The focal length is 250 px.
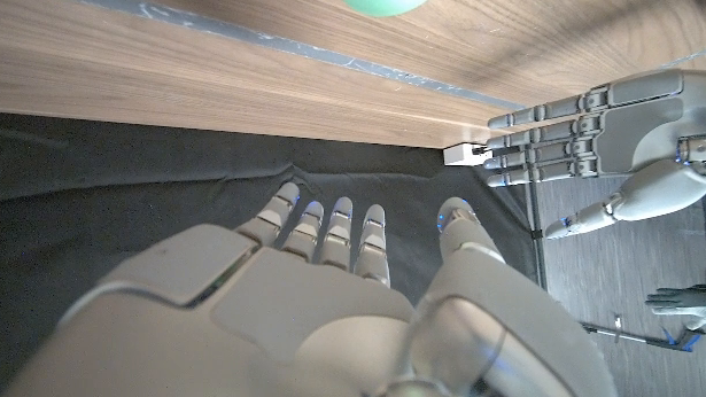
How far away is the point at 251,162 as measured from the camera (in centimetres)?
47.2

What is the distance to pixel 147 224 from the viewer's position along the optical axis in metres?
0.388

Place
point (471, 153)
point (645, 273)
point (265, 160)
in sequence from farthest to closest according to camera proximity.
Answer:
1. point (645, 273)
2. point (471, 153)
3. point (265, 160)

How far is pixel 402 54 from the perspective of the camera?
28.6cm

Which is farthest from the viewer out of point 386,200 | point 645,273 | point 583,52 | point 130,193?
point 645,273

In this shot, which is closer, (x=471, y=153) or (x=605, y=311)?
(x=471, y=153)

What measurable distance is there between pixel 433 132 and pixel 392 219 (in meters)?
0.211

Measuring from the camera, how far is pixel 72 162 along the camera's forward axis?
35.8 centimetres

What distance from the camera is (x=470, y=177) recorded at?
31.33 inches

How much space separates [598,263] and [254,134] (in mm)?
1975

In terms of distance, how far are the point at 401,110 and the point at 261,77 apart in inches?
9.24

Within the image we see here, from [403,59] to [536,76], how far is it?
0.722 ft

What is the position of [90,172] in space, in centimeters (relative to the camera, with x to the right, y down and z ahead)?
(-37.2, -3.3, 36.5)

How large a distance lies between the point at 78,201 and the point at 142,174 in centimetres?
7.9

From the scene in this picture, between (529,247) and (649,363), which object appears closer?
(529,247)

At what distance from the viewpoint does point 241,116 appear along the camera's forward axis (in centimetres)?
40.1

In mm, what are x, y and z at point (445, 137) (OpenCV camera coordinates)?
(235, -142, 648)

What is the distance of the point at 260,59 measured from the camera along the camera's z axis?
269 millimetres

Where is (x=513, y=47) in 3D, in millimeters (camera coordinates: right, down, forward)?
(182, -158, 294)

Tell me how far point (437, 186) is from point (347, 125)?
1.183ft

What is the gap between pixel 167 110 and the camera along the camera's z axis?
359 millimetres

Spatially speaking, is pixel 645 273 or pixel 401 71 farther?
pixel 645 273

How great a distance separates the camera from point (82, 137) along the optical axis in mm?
365
